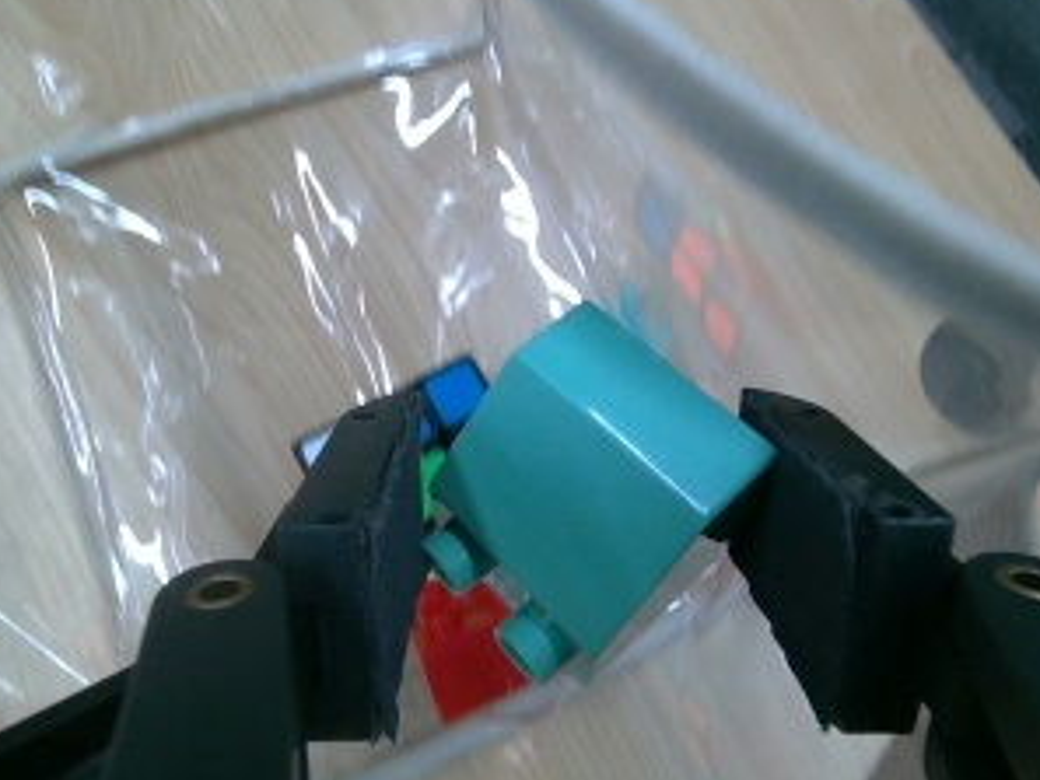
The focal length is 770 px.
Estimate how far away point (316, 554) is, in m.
0.068
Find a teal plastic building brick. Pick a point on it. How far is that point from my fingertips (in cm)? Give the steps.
Where the fingertips would meet: pixel (578, 440), depth ≈ 11.2 cm
Teal plastic building brick: pixel (604, 459), depth ≈ 8.4 cm
Ahead = object depth - fingertip depth = 8.4 - 11.2 = -2.8 cm
Right of the fingertips ≈ 0.1 cm
Down from the fingertips ≈ 0.1 cm
Total distance = √(ahead² + right² + down²) = √((-2.8)² + 0.1² + 0.1²) = 2.8 cm
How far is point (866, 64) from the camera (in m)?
0.339
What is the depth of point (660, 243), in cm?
30.0
